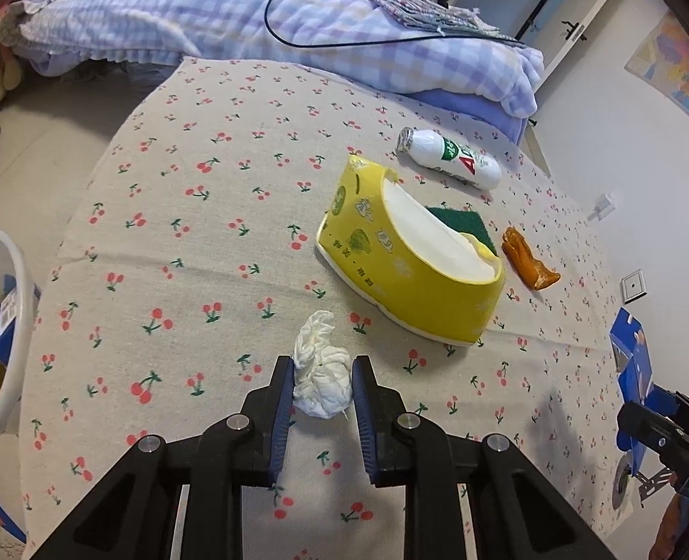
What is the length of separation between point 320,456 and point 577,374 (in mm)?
297

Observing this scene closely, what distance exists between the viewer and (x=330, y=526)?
0.12 metres

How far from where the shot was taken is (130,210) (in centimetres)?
16.7

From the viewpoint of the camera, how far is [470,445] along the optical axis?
2.53 inches

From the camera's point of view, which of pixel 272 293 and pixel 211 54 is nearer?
pixel 272 293

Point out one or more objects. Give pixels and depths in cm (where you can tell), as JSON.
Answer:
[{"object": "yellow paper bowl", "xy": [406, 263], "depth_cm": 14.0}, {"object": "cherry-print tablecloth", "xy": [218, 235], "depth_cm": 17.7}, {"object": "checked purple blanket", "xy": [246, 18]}, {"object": "crumpled white tissue", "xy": [321, 375], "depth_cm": 10.8}]

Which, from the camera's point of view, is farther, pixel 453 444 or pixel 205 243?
pixel 205 243

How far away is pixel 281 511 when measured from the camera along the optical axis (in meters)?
0.12

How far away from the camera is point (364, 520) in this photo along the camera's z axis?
0.13 meters

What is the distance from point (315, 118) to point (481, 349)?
0.836 ft

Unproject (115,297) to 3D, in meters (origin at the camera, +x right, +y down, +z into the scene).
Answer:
(-0.135, 0.009, 0.139)

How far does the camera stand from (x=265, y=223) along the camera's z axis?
0.19 meters

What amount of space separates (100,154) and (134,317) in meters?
0.72

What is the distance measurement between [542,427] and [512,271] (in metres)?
0.15

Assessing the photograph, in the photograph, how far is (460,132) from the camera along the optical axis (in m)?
0.36

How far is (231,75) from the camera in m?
0.27

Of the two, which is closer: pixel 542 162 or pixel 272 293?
pixel 272 293

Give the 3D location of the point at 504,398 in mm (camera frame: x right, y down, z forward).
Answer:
(126, 89, 195)
